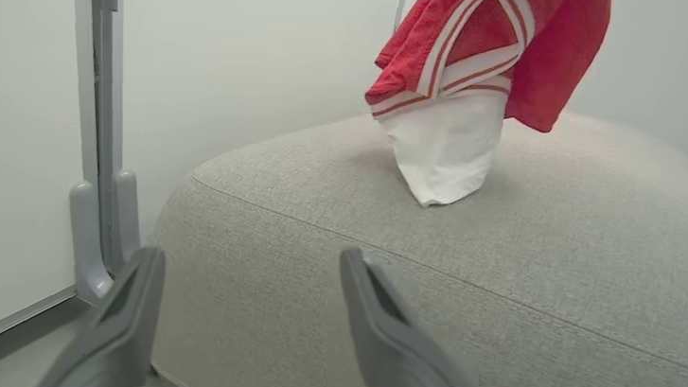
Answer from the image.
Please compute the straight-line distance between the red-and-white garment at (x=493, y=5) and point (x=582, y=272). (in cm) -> approx 20.4 cm
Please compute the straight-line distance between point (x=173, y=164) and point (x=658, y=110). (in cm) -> approx 115.5 cm
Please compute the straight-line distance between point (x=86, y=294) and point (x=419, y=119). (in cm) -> approx 54.6 cm
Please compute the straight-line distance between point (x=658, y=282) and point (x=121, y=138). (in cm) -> approx 64.5 cm
